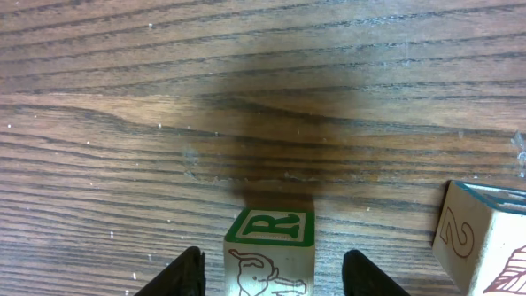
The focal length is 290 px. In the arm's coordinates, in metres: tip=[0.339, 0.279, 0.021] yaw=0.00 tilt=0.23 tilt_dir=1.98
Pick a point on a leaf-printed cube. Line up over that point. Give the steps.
Leaf-printed cube: pixel (500, 237)
Where the gripper would land: (280, 263)
Error right in the picture ≈ 0.064 m
Error up in the picture ≈ 0.015 m
Picture right, in the arm's axes = (cos(yaw), sin(yaw)) = (cos(0.00), sin(0.00)) = (1.000, 0.000)
Picture up, in the arm's axes = (-sin(yaw), cos(yaw)) = (0.000, 1.000)
Move = error right * picture right + error up * picture up = 0.064 * (1.000, 0.000) + 0.015 * (0.000, 1.000) = (0.064, 0.015) m
Goal = tip + move = (0.339, 0.279) + (0.064, 0.015) = (0.403, 0.294) m
Distance to move = sqrt(0.064^2 + 0.015^2) = 0.066 m
Lined up before moving (within 0.02 m)? 0.066 >= 0.02, so no
